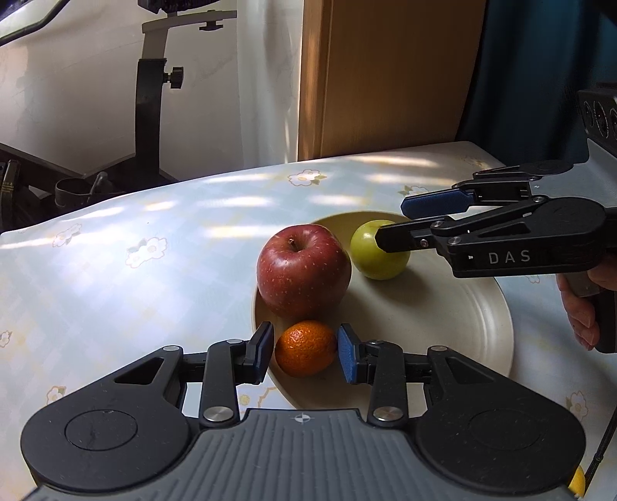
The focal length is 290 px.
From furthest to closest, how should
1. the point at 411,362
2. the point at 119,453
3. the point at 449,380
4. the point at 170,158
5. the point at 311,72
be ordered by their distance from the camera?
1. the point at 170,158
2. the point at 311,72
3. the point at 411,362
4. the point at 449,380
5. the point at 119,453

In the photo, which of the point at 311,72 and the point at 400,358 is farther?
the point at 311,72

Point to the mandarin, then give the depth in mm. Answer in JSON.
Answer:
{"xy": [305, 349], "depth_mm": 145}

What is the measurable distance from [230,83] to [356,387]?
93.8 cm

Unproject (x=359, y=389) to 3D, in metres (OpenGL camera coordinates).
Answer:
(0.036, -0.083, -0.171)

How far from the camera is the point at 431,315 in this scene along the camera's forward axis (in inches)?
8.34

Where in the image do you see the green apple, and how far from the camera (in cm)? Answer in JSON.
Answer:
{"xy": [374, 262], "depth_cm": 20.8}

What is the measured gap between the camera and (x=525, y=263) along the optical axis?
10.3cm

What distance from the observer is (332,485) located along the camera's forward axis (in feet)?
0.133

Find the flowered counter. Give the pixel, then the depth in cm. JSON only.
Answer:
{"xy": [154, 278], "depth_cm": 23.2}

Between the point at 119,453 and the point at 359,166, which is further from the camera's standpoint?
the point at 359,166

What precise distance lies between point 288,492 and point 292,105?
0.531 m

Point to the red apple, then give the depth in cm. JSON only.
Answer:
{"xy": [304, 274], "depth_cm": 16.5}

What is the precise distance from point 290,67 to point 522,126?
18.45 inches

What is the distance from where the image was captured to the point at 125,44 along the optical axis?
1.781ft

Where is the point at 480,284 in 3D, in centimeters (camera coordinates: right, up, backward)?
(15.3, -2.0, -21.4)

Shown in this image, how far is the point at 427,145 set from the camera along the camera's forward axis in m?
0.451

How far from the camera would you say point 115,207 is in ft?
0.991

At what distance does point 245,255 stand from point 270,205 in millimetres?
76

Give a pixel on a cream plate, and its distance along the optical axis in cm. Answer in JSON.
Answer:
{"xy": [444, 320], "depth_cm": 20.9}

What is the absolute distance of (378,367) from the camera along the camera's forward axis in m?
0.087

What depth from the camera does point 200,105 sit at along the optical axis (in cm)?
80.0
